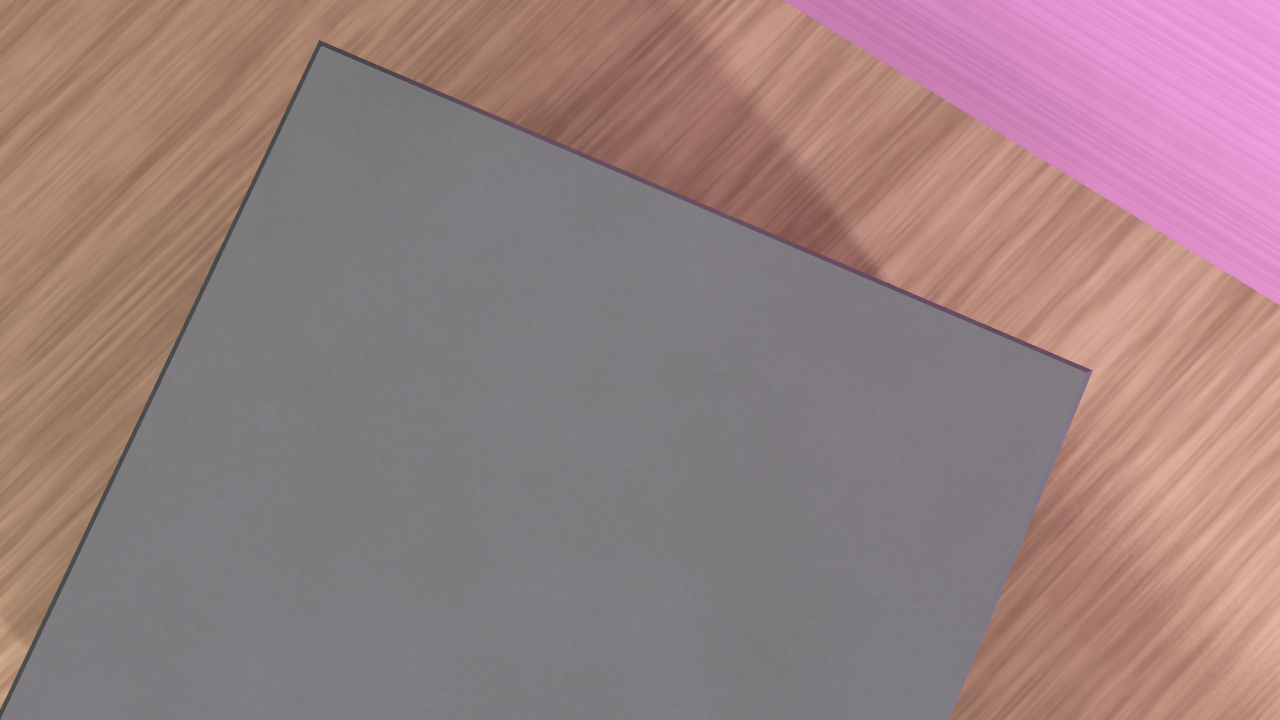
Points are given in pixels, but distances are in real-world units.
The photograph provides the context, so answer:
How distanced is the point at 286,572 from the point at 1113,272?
156mm

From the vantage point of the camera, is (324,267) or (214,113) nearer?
(324,267)

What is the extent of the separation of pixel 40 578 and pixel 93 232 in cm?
5.8

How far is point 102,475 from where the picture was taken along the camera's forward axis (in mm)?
371

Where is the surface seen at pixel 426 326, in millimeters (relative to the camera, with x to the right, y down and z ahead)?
(-29, -4, 300)

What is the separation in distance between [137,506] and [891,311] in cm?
10.3

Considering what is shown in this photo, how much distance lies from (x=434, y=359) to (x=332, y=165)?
30 mm

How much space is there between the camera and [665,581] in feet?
0.967

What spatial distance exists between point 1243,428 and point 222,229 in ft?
0.570

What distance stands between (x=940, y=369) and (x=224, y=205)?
0.138 m

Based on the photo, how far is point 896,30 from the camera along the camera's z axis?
0.365 meters

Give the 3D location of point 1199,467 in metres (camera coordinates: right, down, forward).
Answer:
(0.093, 0.018, 0.372)

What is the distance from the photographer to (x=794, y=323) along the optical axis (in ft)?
0.984

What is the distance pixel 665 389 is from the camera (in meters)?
0.299

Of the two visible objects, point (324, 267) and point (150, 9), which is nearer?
point (324, 267)

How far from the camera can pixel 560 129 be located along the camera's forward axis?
14.99 inches

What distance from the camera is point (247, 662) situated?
0.961 ft

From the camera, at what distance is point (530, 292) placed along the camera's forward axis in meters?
0.301

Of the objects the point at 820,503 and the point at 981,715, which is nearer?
the point at 820,503

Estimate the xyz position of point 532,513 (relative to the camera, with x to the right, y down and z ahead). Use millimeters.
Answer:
(-14, 20, 296)

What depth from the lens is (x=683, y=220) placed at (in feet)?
0.992
